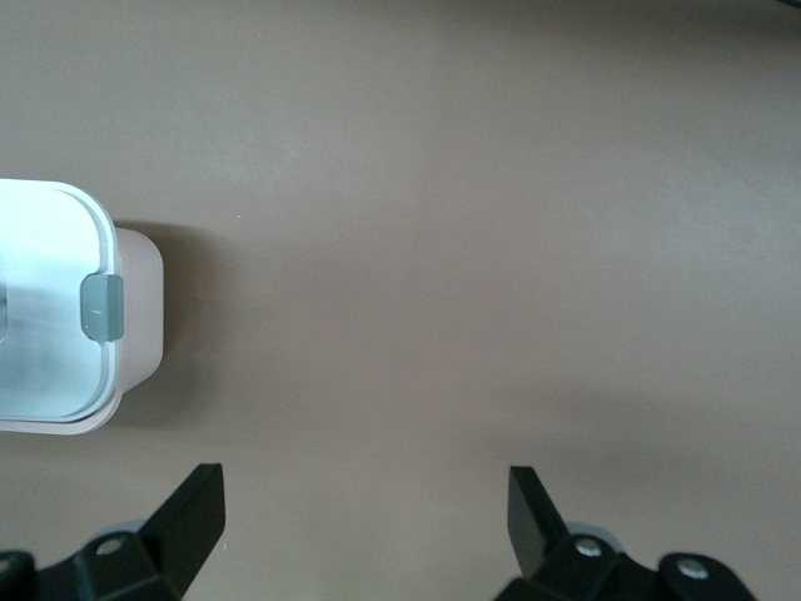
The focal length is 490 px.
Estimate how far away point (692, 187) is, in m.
0.556
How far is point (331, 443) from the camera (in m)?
0.620
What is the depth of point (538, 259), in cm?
57.5
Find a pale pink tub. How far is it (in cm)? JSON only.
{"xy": [144, 307], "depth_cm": 51.6}
